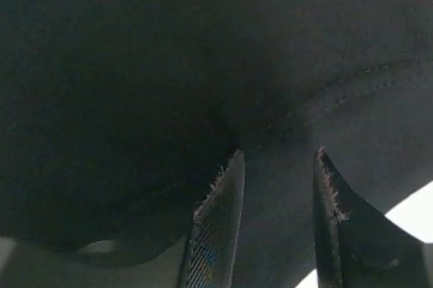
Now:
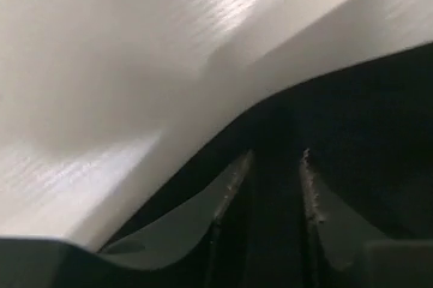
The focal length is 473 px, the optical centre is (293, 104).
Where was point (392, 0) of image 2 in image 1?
out of view
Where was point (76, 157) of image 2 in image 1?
out of view
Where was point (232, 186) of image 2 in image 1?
on the gripper
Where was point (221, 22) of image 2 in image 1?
out of view
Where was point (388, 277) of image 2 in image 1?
on the gripper
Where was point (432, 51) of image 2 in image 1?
out of view
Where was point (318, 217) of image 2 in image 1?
on the gripper
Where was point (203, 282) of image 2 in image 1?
on the gripper
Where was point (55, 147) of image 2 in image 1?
out of view
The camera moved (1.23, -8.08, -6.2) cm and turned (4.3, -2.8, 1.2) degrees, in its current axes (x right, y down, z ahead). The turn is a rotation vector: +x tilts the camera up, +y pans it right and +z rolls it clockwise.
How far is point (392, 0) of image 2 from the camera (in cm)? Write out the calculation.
Same point in image 1: out of view, so can't triangulate
Estimated depth ≈ 17.4 cm
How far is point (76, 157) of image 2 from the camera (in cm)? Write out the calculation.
Same point in image 1: out of view, so can't triangulate
Estimated depth ≈ 13.3 cm
